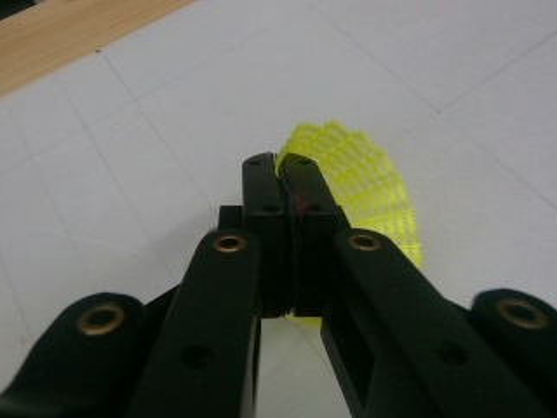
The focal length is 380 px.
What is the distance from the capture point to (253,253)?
7.6 cm

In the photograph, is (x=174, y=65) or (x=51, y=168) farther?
(x=174, y=65)

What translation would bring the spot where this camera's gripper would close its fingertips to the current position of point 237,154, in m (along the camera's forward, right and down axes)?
(0.077, -0.019, -0.022)

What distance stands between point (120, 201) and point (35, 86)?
9.8 cm

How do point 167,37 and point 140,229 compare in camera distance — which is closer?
point 140,229

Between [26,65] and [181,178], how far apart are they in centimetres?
15.7

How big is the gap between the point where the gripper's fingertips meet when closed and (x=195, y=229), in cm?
7.1

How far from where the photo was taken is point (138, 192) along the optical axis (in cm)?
17.6

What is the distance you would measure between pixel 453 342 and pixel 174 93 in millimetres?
187

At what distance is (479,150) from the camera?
0.601ft

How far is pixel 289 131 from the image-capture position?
0.622 feet

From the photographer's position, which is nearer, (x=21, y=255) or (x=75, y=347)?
(x=75, y=347)

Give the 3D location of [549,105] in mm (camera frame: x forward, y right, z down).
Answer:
(195, 134, -51)

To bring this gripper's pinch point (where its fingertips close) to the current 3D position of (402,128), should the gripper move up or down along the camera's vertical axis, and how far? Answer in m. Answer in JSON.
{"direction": "up", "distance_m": 0.035}

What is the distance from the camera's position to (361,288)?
6.7cm

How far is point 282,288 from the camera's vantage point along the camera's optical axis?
91 mm

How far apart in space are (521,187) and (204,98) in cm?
15.8

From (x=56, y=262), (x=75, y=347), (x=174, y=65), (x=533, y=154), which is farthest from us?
(x=174, y=65)

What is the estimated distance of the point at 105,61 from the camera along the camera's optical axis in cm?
21.4

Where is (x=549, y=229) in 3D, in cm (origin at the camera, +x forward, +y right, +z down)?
(16.6, 11.4, 0.9)

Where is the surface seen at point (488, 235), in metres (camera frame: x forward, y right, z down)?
(0.165, 0.088, 0.011)

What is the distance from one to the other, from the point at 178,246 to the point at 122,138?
0.227ft

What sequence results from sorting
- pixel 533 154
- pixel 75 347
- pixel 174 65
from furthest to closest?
pixel 174 65 > pixel 533 154 > pixel 75 347

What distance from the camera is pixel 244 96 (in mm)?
200

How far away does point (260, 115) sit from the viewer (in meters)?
0.194

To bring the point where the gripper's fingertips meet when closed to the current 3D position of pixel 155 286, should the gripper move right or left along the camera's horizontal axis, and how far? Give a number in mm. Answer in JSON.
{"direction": "left", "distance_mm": 50}

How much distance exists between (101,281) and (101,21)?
0.641 feet
